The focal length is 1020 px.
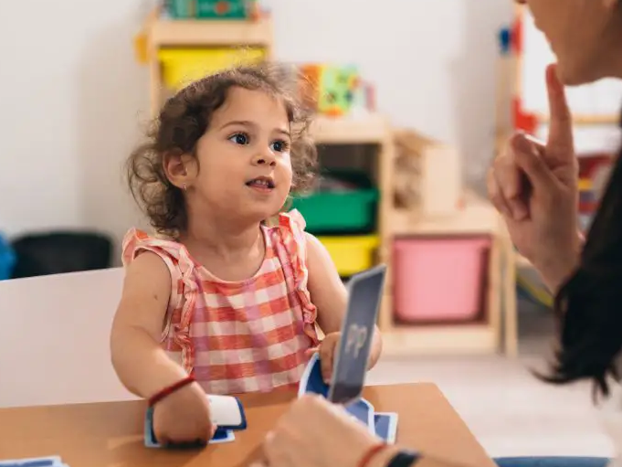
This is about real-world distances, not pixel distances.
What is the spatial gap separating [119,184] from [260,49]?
2.78ft

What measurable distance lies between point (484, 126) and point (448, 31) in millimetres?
381

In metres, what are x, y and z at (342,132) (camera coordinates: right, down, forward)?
(0.10, -0.32, 3.24)

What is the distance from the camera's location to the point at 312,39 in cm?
368

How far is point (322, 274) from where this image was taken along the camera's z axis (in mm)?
1492

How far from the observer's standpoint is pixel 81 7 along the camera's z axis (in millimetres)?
3607

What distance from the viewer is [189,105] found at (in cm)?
149

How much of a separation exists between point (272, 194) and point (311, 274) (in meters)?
0.15

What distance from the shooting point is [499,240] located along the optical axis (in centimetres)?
343

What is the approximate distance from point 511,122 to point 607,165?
2814mm

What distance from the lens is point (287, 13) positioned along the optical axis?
3656mm

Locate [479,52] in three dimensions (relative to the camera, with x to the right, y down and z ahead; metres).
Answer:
(0.63, -0.67, 3.75)

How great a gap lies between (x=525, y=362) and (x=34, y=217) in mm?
1820

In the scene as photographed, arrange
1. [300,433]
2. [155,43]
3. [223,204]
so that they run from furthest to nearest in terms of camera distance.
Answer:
[155,43]
[223,204]
[300,433]

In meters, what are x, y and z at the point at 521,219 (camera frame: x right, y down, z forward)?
(0.26, -0.02, 1.25)

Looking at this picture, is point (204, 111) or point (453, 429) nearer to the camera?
point (453, 429)

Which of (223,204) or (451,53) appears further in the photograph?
(451,53)

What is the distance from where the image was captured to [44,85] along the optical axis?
365cm

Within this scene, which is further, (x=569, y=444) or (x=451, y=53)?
(x=451, y=53)

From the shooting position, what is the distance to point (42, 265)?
3.49 meters

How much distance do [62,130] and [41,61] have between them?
0.82ft

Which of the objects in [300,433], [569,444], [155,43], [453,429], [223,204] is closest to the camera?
[300,433]

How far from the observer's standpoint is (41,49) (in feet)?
11.9
